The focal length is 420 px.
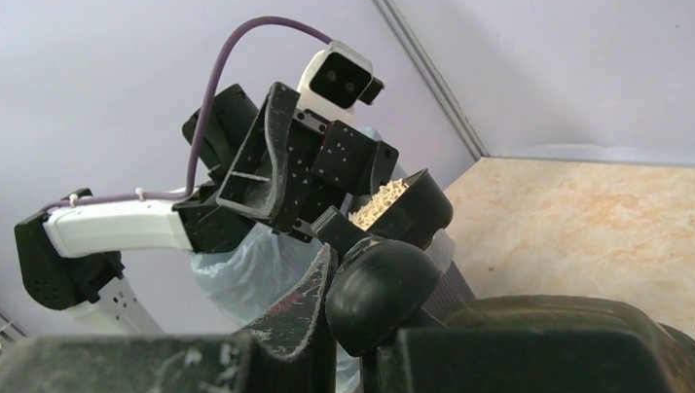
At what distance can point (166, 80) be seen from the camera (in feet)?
2.815

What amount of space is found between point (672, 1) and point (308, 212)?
0.501m

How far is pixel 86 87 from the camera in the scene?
0.819m

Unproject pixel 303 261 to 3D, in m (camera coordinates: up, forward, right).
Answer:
(-0.062, 0.409, -0.042)

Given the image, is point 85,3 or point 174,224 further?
point 85,3

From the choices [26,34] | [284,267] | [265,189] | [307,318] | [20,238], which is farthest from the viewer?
[26,34]

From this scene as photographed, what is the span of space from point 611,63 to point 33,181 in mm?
1020

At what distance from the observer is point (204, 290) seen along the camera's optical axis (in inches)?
16.34

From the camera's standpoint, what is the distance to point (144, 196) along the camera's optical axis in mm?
479

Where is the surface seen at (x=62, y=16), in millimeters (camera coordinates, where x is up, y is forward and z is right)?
(337, 796, -530)

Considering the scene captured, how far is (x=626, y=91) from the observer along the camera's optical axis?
1.995ft

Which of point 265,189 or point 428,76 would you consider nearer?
point 265,189

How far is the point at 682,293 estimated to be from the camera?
16.37 inches

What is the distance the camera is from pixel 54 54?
0.798 metres

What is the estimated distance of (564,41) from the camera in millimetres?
641

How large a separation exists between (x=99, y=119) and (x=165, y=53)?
0.181 m

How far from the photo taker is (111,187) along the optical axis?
2.793 ft

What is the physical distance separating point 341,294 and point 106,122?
0.902 meters

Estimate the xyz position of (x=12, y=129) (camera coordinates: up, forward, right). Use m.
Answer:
(0.123, 0.793, -0.619)

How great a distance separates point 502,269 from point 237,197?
46.8 centimetres

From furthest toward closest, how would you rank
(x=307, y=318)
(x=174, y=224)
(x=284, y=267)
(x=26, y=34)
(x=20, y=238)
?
(x=26, y=34) > (x=20, y=238) > (x=174, y=224) > (x=284, y=267) > (x=307, y=318)

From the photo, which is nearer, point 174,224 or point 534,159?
point 174,224

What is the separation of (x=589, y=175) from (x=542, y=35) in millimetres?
244
